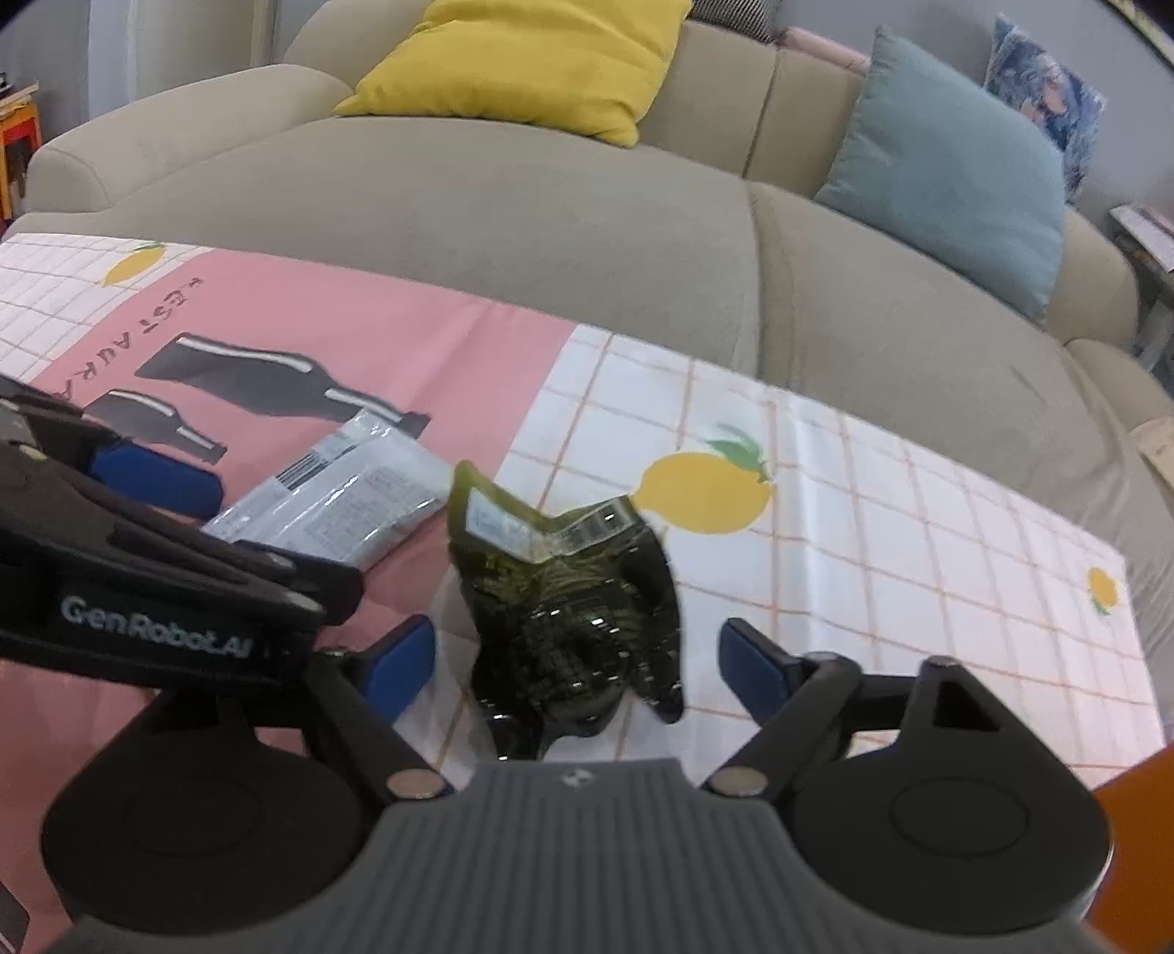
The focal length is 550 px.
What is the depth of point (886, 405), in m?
0.34
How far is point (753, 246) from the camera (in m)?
0.50
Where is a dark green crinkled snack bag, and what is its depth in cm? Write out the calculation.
Position in the image: (572, 597)
Edges: (472, 614), (672, 582)
Span in pixels = sqrt((672 - 472)^2 + (614 - 582)^2) = 203 px
Real span ≈ 4.9 cm
Depth = focal length * real span / span in pixels = 550 * 4.9 / 203 = 13.3 cm
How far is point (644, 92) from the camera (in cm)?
62.1
